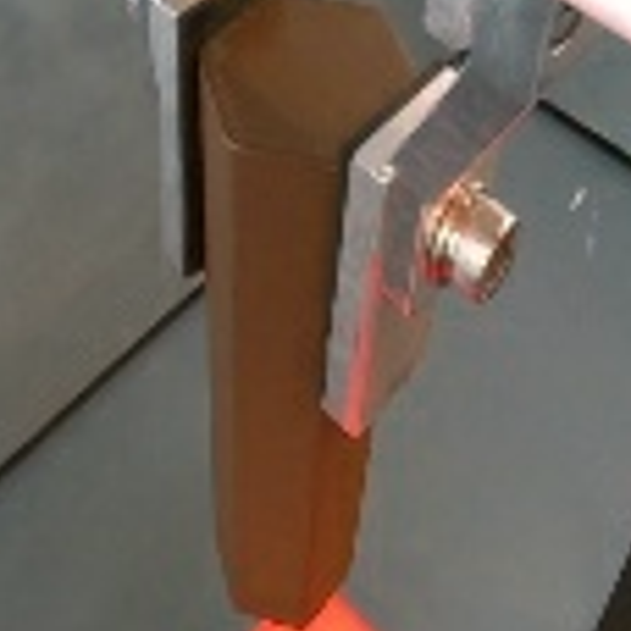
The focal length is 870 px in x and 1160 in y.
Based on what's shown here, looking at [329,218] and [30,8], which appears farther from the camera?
[30,8]

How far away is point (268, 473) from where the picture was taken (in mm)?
166

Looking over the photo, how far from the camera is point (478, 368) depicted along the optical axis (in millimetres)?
475

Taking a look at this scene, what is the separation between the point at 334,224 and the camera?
0.434 feet

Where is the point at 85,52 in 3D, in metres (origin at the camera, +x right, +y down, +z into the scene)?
(-0.121, -0.103, 0.462)

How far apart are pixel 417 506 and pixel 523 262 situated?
0.150m

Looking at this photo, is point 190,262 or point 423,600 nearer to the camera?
point 190,262

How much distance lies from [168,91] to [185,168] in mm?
11

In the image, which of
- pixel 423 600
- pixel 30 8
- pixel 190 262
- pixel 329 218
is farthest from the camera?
pixel 30 8

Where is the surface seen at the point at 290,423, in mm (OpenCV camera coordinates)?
(-5, 15, 157)

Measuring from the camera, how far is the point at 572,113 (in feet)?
1.926

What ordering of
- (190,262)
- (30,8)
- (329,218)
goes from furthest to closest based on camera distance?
(30,8) > (190,262) > (329,218)

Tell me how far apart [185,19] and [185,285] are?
355 millimetres

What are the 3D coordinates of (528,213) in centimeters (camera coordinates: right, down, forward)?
(12.6, -4.4, 54.4)

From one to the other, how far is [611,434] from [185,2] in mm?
366

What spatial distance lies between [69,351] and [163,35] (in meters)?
0.327

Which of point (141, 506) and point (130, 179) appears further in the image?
point (130, 179)

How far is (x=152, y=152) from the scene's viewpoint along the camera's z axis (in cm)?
48.1

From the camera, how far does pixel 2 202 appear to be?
16.92 inches

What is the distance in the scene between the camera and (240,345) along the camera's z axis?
149 millimetres

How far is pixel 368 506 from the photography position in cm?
42.3

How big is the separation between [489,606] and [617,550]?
67mm

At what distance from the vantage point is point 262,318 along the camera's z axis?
0.476 ft
